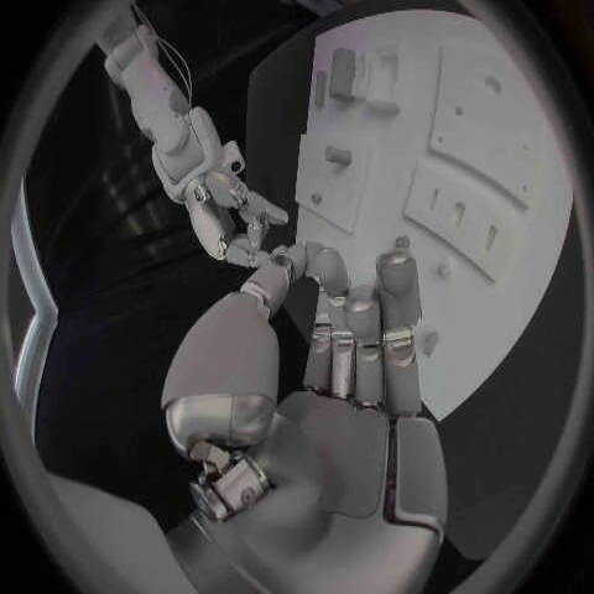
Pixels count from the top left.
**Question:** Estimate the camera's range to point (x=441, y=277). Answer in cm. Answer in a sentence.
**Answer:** It's roughly 14.9 centimetres from the lens.

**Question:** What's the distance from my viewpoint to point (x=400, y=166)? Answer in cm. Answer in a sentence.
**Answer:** It's 15.2 centimetres away.

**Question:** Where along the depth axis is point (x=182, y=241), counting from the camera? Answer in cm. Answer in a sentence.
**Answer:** It's about 134.1 centimetres away.

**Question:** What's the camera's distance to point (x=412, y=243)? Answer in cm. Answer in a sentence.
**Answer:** I'd say 16.8 centimetres.

